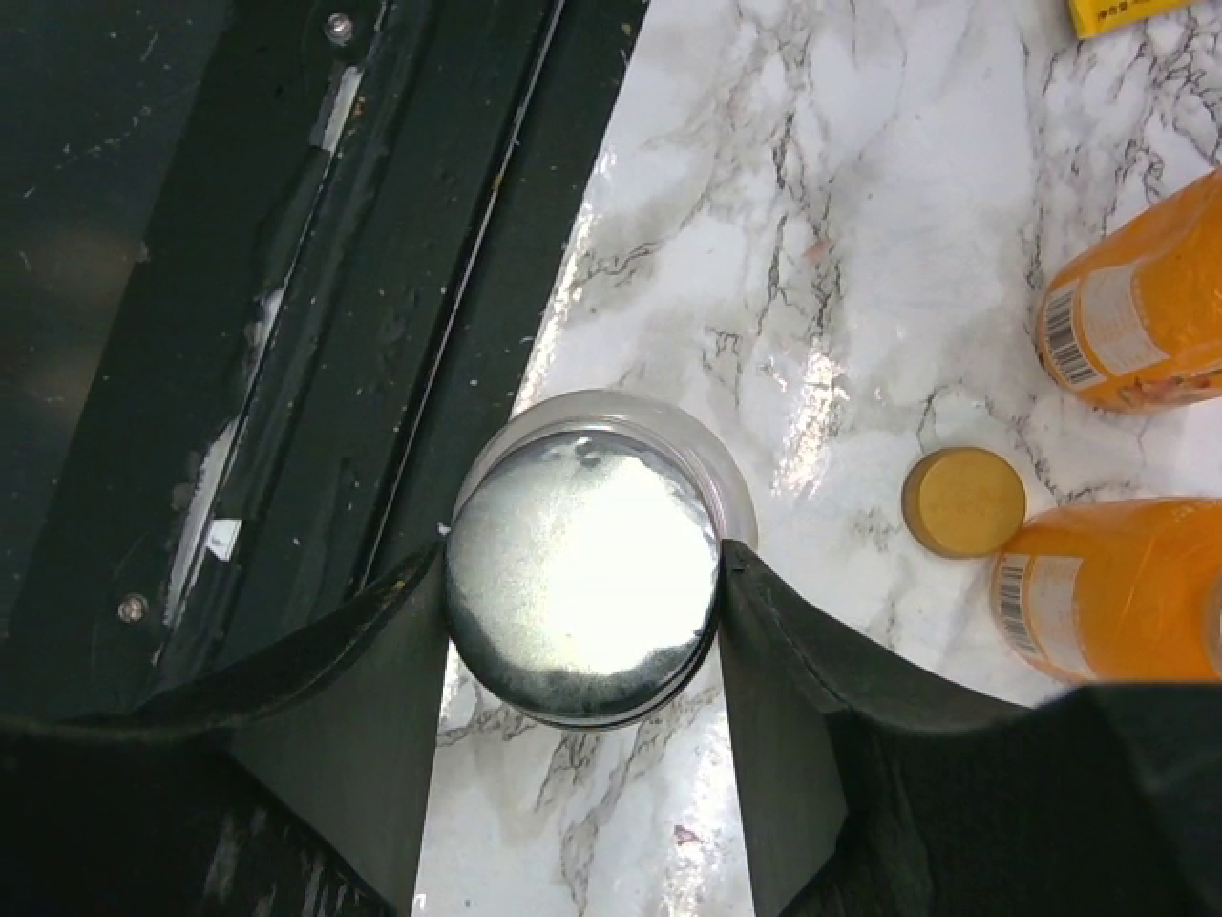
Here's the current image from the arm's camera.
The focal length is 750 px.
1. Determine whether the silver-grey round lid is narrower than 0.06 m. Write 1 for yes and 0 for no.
1
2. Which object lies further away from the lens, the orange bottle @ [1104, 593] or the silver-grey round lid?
the orange bottle
